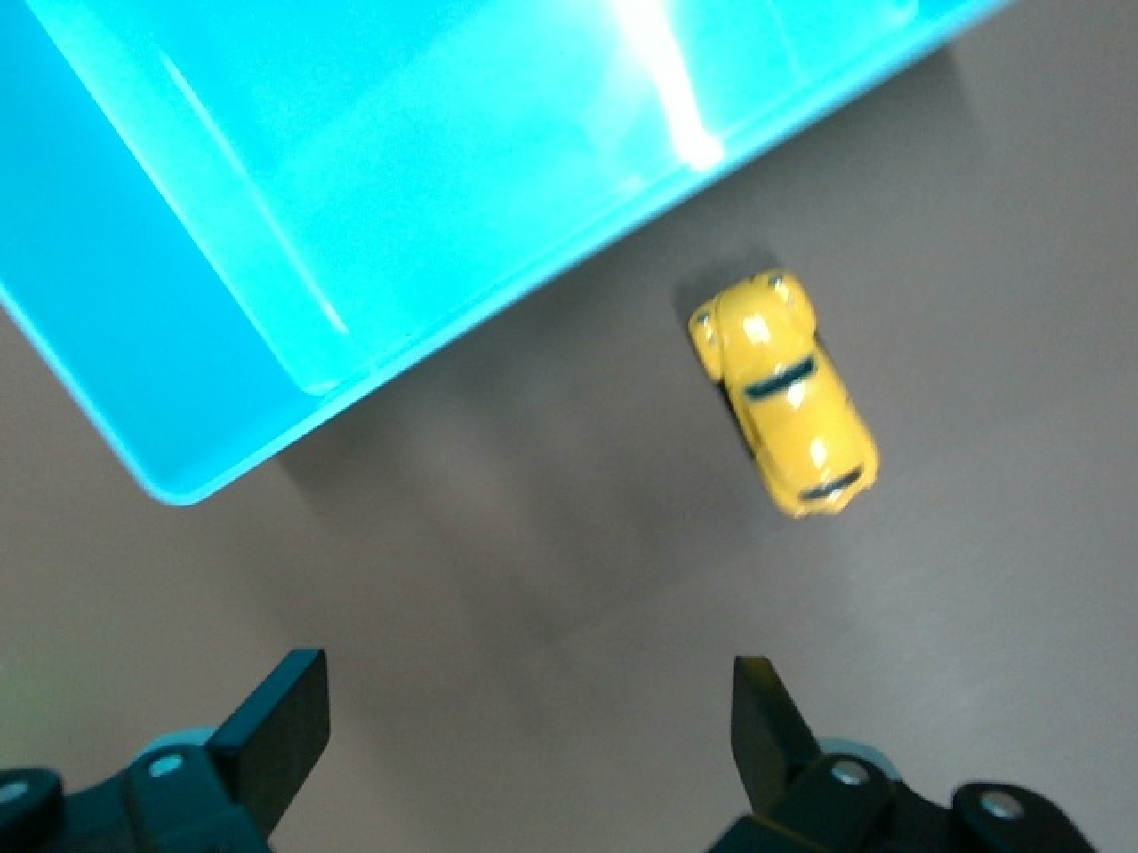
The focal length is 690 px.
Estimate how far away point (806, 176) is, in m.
0.28
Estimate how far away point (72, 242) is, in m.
0.25
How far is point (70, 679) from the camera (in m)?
0.39
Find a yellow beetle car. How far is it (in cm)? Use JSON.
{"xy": [785, 393], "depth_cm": 27.0}
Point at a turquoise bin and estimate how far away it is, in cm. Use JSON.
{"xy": [214, 356], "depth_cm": 28.9}
